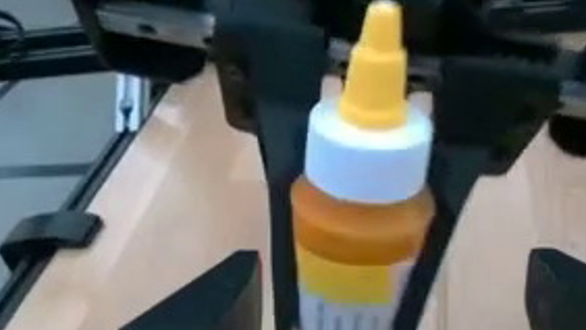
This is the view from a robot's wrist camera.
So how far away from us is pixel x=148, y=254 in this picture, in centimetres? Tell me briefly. It's 39cm away.
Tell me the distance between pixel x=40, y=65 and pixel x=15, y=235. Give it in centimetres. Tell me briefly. ~27cm
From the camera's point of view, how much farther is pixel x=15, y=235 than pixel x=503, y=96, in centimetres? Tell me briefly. 25cm behind.
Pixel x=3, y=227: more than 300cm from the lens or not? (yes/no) no
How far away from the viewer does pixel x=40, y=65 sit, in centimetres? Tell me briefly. The camera is 64cm from pixel x=40, y=65.
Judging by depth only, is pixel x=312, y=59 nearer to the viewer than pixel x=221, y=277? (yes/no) no
